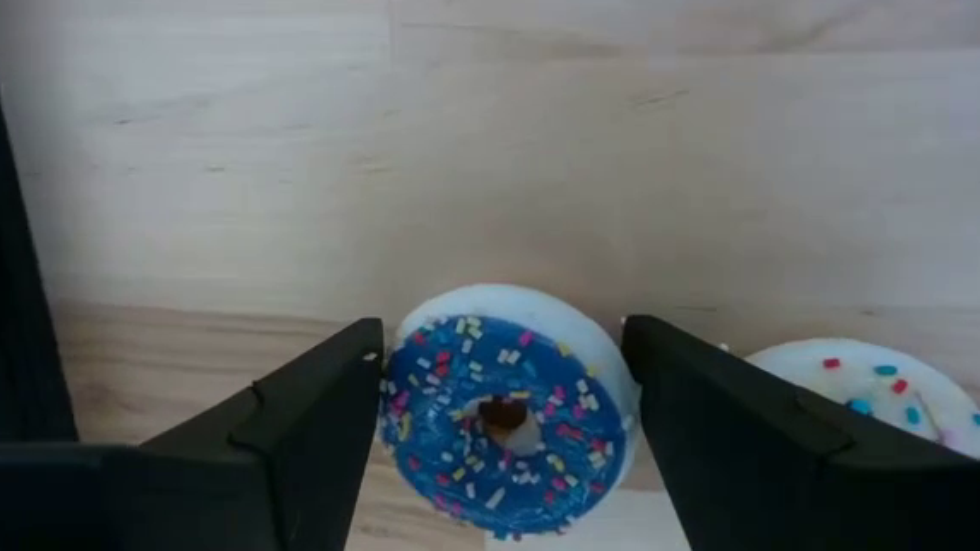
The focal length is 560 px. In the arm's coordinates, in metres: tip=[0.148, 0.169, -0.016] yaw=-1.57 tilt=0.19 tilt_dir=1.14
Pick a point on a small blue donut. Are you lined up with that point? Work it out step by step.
Small blue donut: at (505, 421)
Spot straight below the gripper: (511, 345)
Error right in the image ≈ 0.001 m
Error up in the image ≈ -0.010 m
Image right, in the arm's axes = (cos(yaw), sin(yaw)) = (cos(-1.57), sin(-1.57)) = (0.001, -1.000)
Image up, in the arm's axes = (-sin(yaw), cos(yaw)) = (1.000, 0.001)
Move = error right × image right + error up × image up = 0.001 × (0.001, -1.000) + (-0.010) × (1.000, 0.001) = (-0.010, -0.001) m
Target = tip + move = (0.148, 0.169) + (-0.010, -0.001) = (0.138, 0.168) m
Distance to move = √((-0.010)² + (-0.001)²) = 0.010 m
Lined up (within 0.02 m)? 0.010 < 0.02, so yes
